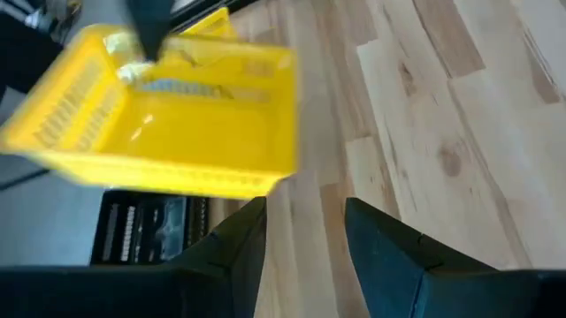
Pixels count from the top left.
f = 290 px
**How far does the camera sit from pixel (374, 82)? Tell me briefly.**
Close to 39.2 centimeters.

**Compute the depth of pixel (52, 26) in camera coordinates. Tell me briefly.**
About 311.7 centimeters.

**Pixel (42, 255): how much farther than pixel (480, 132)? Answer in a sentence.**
It's 173.6 centimeters deeper.

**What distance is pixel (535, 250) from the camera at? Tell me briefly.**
Roughly 26.3 centimeters.

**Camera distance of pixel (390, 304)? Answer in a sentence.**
The depth is 7.2 centimeters.

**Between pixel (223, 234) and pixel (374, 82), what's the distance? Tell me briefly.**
Best guess: 37.0 centimeters.

